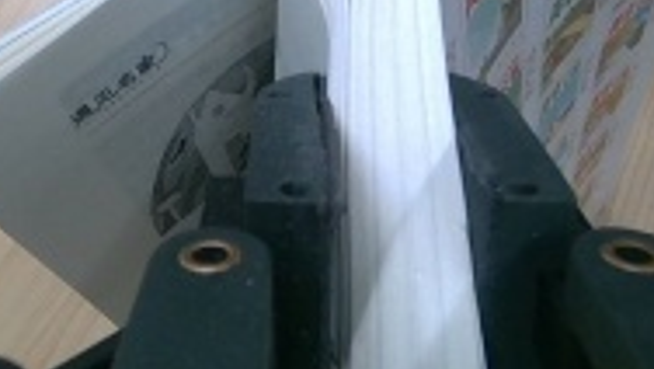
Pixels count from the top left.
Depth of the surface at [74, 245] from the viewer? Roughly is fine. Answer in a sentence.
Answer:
It's about 151 millimetres away.
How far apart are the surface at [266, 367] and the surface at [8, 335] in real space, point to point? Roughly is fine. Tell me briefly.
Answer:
Straight line: 337 millimetres.
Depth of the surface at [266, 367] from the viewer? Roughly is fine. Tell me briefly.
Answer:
Maybe 60 millimetres.
